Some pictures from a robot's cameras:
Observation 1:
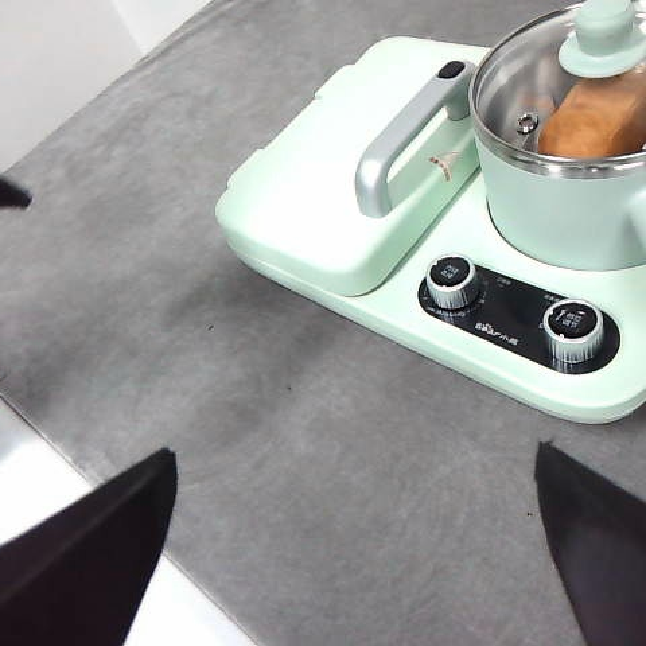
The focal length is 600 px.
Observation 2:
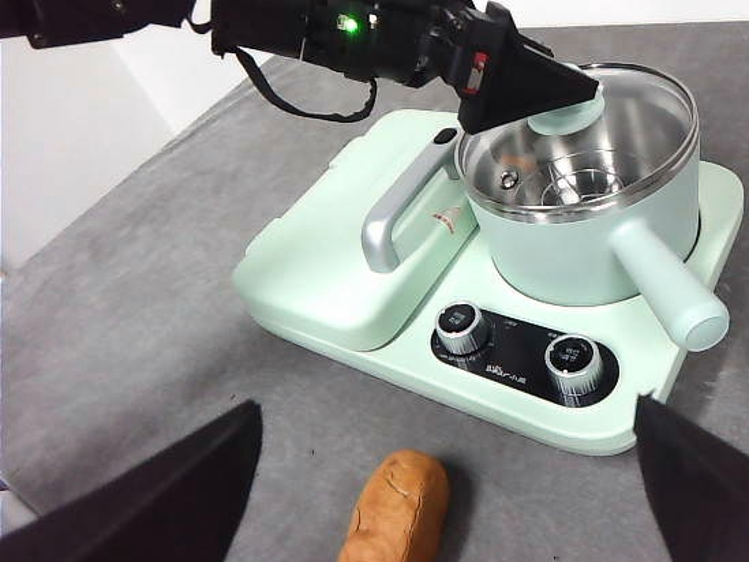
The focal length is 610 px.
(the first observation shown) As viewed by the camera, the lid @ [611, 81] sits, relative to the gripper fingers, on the right.
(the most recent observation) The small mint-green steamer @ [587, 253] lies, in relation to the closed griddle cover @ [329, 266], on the right side of it in the image.
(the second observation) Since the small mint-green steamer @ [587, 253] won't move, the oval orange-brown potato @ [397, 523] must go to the right in the image to meet it.
